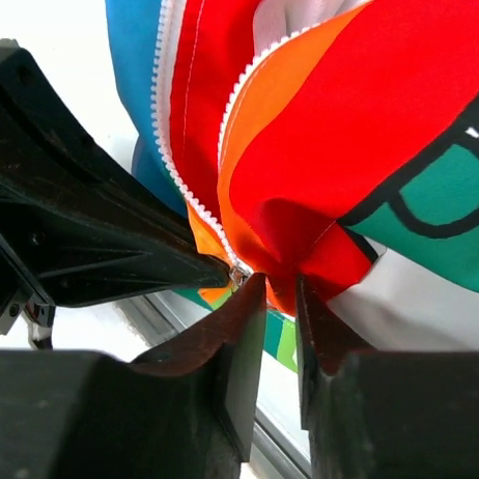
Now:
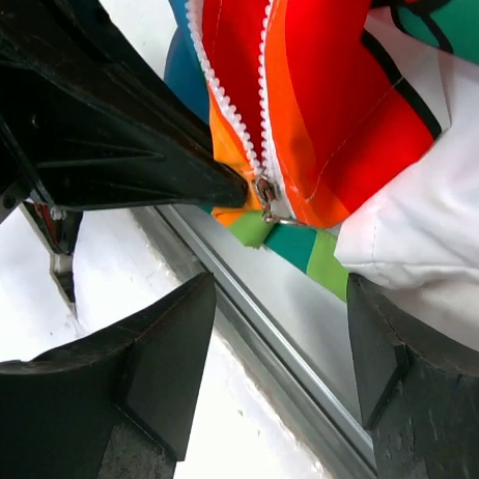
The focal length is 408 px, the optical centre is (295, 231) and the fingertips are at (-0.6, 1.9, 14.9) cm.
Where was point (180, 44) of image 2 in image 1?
[144, 152]
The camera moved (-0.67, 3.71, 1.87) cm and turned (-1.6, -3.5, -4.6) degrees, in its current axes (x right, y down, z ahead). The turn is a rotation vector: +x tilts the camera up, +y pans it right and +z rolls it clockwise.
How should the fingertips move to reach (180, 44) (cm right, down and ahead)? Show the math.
Match in image 1: (144, 152)
Lens distortion: small
Without the rotation = (144, 152) rotated by (1.6, 3.5, 4.6) degrees = (178, 131)
Shift in y = 131 - 44 = 87 px
Pixels from centre = 131 - 231 = -100 px
Depth = (focal length × move down - pixels from centre × move ahead) / shift = (408 × 3.71 - (-100) × 1.87) / 87 = (1513.68 - (-187)) / 87 = 1700.68 / 87 = 19.5 cm
Right of the camera = (x - centre x) × depth / focal length = (180 - 295) × 19.5 / 408 = -5.5 cm
Down from the camera = (y - centre y) × depth / focal length = (44 - 231) × 19.5 / 408 = -8.9 cm
From the fingertips = (right, down, depth) - fingertips = (-5.5, -8.9, 19.5) - (-0.6, 1.9, 14.9) = (-4.9, -10.8, 4.6) cm
Is that point where the fingertips would close? no
